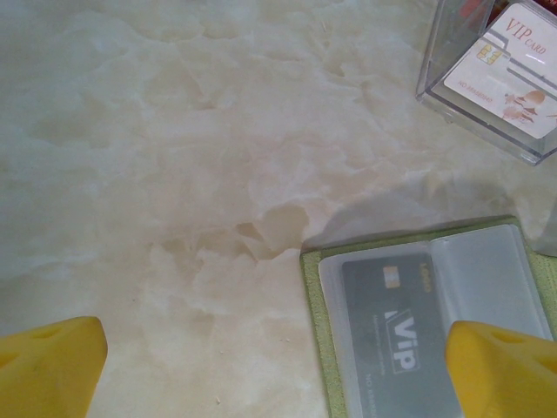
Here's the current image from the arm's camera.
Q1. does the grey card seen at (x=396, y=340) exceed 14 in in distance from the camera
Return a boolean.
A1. false

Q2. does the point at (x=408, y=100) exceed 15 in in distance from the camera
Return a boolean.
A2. false

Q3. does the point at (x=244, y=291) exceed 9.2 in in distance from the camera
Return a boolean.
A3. false

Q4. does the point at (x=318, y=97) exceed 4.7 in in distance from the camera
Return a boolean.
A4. true

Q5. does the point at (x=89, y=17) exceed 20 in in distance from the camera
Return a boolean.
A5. false

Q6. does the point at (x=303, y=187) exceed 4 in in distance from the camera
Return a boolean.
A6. true

